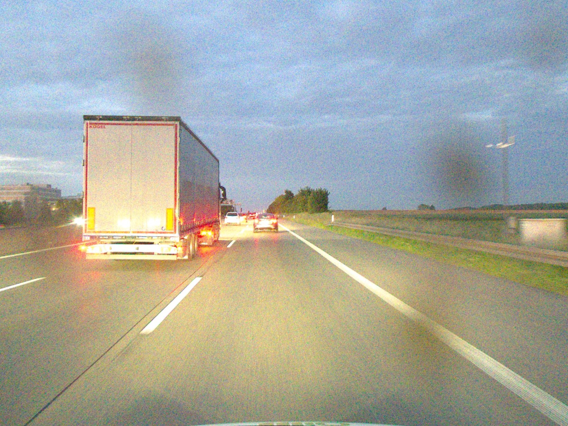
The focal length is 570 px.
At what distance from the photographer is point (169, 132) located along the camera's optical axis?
13.8 meters

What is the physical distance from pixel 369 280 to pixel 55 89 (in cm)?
854

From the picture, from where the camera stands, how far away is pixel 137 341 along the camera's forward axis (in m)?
6.94

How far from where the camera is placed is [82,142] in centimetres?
1371

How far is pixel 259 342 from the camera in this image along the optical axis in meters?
6.97

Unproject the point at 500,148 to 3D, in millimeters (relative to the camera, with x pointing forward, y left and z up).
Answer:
(22385, -8395, 2393)

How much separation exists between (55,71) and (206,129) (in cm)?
374

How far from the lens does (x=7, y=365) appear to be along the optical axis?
577cm

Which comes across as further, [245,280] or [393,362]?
[245,280]

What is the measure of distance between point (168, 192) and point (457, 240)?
9903 millimetres

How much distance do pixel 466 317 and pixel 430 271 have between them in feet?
22.7

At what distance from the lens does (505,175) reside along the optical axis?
71.4 feet

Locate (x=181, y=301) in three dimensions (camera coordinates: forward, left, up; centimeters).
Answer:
(1007, 181, -148)

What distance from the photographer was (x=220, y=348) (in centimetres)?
660

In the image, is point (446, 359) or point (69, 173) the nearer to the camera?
point (446, 359)

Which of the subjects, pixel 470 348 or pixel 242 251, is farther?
pixel 242 251

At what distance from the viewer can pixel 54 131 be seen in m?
13.5

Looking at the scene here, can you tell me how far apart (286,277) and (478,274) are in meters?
4.97

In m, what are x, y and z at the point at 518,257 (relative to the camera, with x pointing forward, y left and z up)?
(14.55, -5.92, -1.06)

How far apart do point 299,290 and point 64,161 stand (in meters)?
6.53

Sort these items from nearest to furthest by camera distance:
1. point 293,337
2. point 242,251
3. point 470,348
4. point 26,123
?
point 470,348 < point 293,337 < point 26,123 < point 242,251

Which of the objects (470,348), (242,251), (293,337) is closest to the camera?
(470,348)

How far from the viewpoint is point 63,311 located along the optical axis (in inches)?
351
